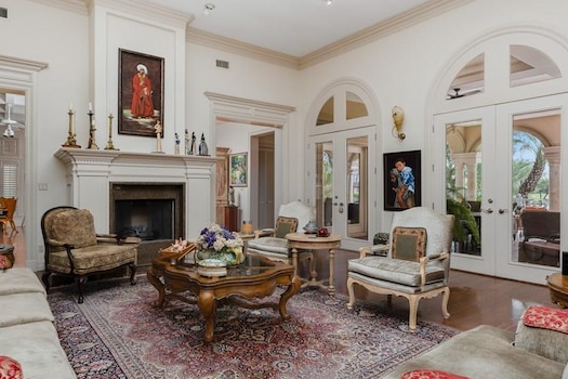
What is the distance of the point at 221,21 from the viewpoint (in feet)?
20.4

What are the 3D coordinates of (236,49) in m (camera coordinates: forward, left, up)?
(7.07, 0.93, 2.73)

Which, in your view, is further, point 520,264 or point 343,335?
point 520,264

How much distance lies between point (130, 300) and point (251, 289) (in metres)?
1.69

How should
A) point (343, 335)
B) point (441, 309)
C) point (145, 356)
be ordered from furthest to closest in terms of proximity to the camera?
point (441, 309) > point (343, 335) > point (145, 356)

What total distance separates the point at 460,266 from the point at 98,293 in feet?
16.3

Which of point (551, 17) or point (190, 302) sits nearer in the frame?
point (190, 302)

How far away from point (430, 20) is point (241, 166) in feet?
19.6

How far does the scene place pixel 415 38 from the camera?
603 centimetres

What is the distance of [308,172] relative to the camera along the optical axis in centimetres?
791

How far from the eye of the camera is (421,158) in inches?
233

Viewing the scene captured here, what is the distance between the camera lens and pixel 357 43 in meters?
6.86

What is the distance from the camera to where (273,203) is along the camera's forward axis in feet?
34.0

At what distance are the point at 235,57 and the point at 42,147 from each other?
378 centimetres

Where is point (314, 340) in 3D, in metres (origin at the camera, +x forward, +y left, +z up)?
(2.90, -0.24, -1.19)

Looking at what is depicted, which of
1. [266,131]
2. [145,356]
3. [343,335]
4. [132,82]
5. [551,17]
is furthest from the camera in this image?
[266,131]

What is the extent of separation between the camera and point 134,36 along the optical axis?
18.1ft

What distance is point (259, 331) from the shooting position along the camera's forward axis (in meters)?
3.03

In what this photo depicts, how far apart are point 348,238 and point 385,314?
3.58m

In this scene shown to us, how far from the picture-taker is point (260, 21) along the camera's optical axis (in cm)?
623

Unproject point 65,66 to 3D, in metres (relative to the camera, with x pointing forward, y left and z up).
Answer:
(5.23, 3.22, 1.81)

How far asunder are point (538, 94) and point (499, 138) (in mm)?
669
